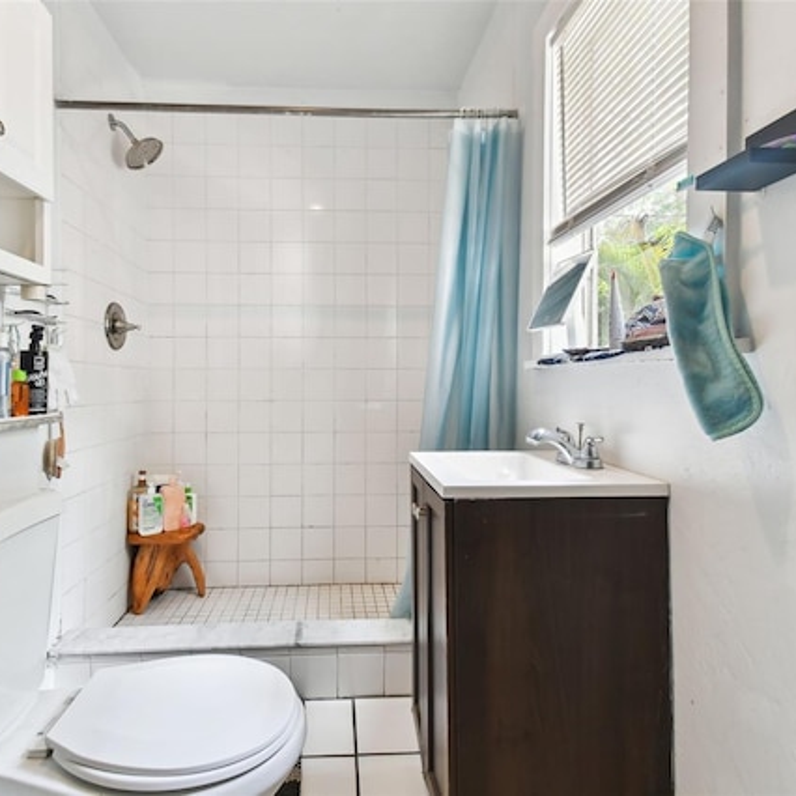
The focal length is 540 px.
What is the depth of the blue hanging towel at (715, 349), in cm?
79.1
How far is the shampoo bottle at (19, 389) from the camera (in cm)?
144.4
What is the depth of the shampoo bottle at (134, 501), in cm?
230.3
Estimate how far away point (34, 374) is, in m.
1.505
